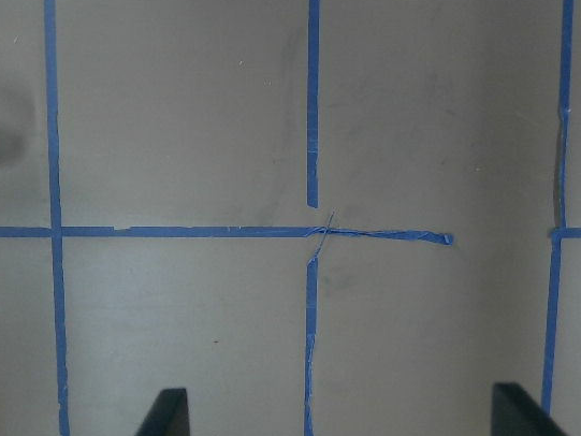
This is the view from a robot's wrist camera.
Along the camera's viewing axis, the surface at (48,269) is 48.5cm out.
The distance between the lens and the surface at (505,31) is 46.2cm.
Measured from the camera, the surface at (111,224) is 48.1cm away.
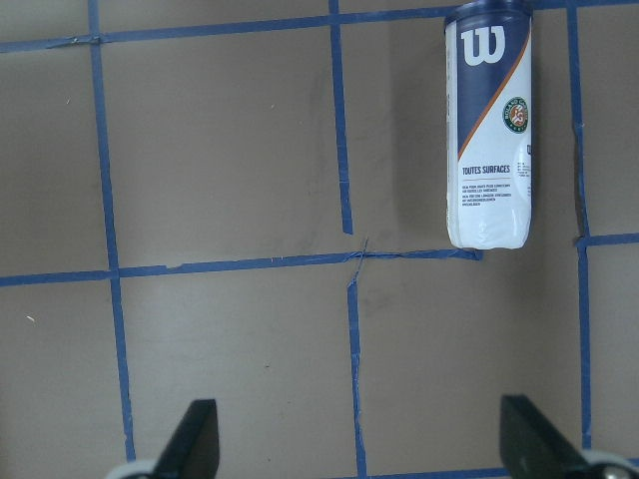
Along the camera's viewing axis, the surface at (239,162) is 47.4cm out.
The distance between the lens and the surface at (176,239) is 47.9cm.
Measured from the camera, the surface at (497,392) is 48.4cm away.
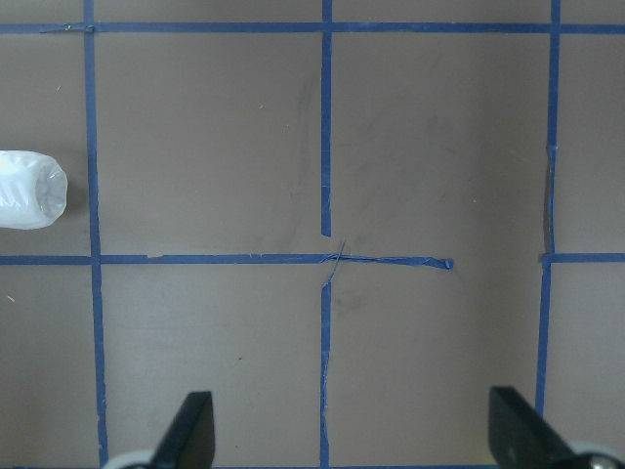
Along the camera's viewing axis, the surface at (596,325) is 49.6cm out.
The distance between the lens and the surface at (229,126) is 47.3cm.
Measured from the camera, the surface at (491,122) is 47.6cm away.
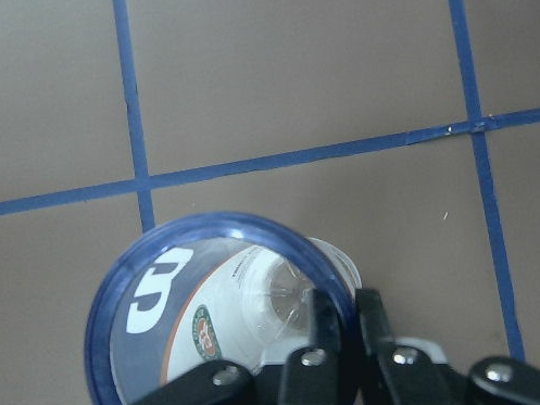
Along the camera's viewing axis, the surface at (341,366) is 13.8cm out.
The distance between the lens and the surface at (220,80) is 37.9cm.
Measured from the camera, the surface at (211,223) is 16.7cm away.
